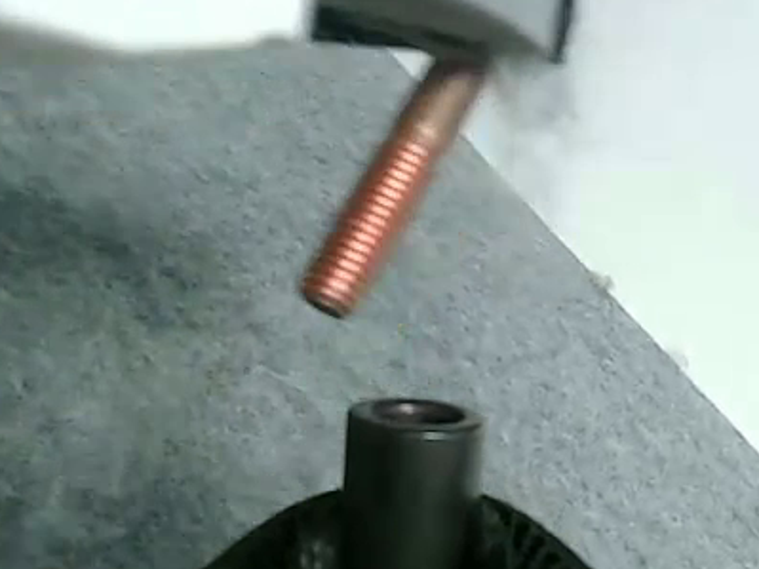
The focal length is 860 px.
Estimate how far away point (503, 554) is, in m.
0.116
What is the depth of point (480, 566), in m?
0.121
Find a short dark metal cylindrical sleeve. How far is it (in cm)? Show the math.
Position in the image: (413, 457)
Endpoints: (340, 536), (465, 547)
Size in pixels = sqrt((465 - 340)^2 + (547 - 536)^2) = 125 px
Actual size: about 1.7 cm
Distance from the camera = focal length * actual size / size in pixels = 860 * 1.7 / 125 = 11.7 cm
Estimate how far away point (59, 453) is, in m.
0.226
